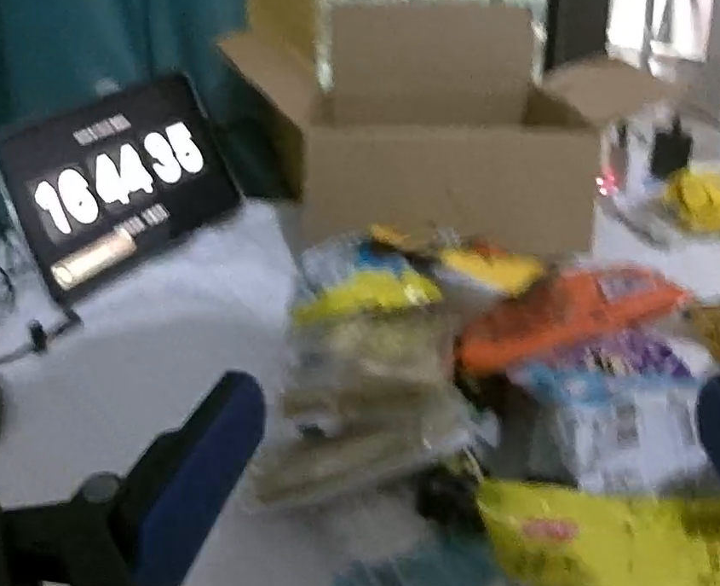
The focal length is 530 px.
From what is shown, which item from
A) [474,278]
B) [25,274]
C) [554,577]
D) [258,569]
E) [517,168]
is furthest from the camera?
[25,274]

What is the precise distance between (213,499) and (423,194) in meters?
0.366

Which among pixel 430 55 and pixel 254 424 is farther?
pixel 430 55

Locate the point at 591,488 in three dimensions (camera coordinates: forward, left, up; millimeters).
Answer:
(180, -86, -79)

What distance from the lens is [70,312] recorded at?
1.387 ft

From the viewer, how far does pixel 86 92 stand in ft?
1.601

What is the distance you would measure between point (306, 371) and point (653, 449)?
0.535 feet

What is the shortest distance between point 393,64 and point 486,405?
472 mm

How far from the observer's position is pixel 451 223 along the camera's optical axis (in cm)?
43.1

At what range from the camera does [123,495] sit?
0.074 m

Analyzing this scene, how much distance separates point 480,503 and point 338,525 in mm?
102

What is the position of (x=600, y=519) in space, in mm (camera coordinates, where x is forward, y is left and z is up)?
(166, -84, -87)

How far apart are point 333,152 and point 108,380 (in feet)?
0.839

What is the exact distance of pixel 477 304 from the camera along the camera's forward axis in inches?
12.25

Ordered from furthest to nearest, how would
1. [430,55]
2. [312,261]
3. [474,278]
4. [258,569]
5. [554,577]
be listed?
[430,55] → [312,261] → [474,278] → [258,569] → [554,577]

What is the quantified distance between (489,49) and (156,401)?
0.552 m

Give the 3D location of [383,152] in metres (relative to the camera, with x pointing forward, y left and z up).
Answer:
(0.419, -0.018, 0.115)

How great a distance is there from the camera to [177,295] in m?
0.451

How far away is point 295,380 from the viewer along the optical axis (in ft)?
0.838

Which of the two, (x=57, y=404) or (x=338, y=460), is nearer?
(x=338, y=460)

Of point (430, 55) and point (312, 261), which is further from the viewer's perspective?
point (430, 55)

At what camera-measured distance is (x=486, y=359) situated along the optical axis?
286 mm

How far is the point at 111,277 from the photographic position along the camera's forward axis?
46.5cm
